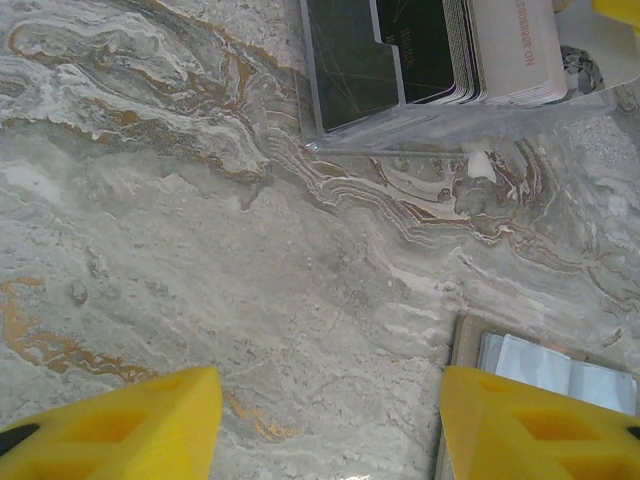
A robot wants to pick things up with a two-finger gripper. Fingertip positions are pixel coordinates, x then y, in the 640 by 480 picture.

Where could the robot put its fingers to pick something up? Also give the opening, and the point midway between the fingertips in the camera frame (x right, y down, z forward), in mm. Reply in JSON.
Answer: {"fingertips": [[435, 321], [492, 359]], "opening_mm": 42, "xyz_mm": [69, 50, 192]}

